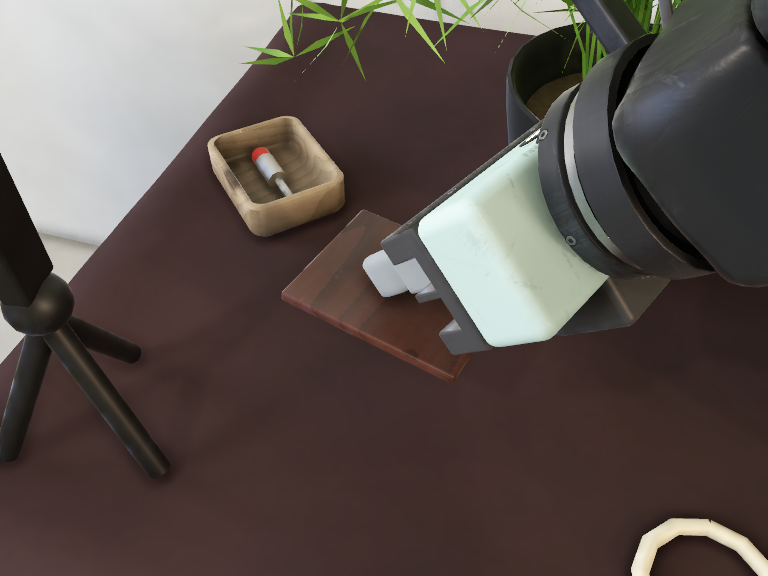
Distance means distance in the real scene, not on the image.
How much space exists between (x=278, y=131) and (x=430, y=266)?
0.329 metres

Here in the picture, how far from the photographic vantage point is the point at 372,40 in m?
0.625

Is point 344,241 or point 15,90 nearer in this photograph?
point 344,241

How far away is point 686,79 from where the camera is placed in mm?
150

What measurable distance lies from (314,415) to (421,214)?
0.176m

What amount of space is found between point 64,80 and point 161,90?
0.178 metres

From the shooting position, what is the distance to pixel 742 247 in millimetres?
168

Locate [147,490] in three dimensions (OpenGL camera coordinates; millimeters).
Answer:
(-117, -100, -337)

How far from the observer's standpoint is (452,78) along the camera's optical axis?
1.947 feet

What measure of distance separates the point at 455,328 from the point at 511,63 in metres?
0.251

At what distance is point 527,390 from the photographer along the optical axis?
37.9cm

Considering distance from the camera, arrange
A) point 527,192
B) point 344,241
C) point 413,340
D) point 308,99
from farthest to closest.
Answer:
1. point 308,99
2. point 344,241
3. point 413,340
4. point 527,192

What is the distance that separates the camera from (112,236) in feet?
1.489

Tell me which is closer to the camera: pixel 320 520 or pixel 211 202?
pixel 320 520

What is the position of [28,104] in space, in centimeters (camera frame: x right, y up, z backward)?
(-60.9, 31.4, -117.0)

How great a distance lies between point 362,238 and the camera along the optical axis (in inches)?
13.93

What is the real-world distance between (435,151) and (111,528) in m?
0.342

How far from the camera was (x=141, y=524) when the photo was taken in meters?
0.323

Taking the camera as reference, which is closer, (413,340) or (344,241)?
(413,340)

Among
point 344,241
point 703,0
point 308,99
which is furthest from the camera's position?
point 308,99

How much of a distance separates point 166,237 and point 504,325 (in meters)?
0.312

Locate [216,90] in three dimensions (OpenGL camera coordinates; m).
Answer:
(-0.253, 0.299, -1.034)

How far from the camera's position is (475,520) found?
32.9 centimetres
